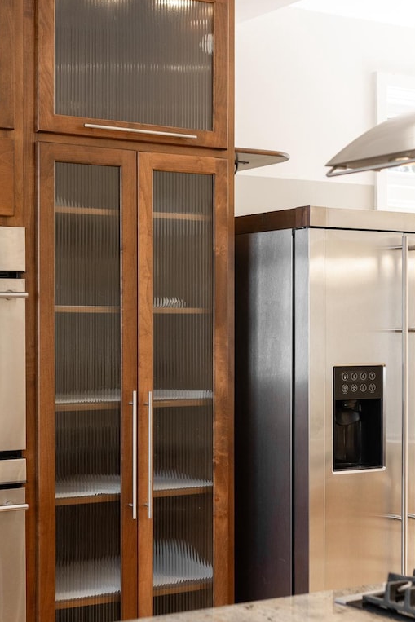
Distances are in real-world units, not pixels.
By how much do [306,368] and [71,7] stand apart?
1.34 metres

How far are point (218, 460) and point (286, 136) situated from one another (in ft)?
5.10

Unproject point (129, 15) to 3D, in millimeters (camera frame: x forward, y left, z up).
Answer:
(2905, 246, 926)

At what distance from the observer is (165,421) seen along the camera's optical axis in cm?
296

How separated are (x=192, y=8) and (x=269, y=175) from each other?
39.1 inches

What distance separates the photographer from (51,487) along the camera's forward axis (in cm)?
275

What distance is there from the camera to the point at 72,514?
2.80m

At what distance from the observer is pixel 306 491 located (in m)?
2.97

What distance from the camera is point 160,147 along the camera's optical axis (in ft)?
9.78

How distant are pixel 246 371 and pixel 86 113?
106 cm

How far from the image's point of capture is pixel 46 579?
2.74 m

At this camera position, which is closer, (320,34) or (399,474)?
(399,474)

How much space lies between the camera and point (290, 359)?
304 centimetres

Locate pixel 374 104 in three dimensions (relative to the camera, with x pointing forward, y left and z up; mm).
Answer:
(4141, -746, 921)

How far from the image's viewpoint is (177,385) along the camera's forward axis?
117 inches

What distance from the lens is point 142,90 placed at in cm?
293

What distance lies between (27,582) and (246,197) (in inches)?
71.9

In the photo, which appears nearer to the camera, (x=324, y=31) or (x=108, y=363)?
(x=108, y=363)

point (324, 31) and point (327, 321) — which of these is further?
point (324, 31)

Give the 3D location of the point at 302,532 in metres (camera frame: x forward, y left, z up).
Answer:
(2.98, -0.31, -0.72)

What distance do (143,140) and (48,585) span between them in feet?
4.62
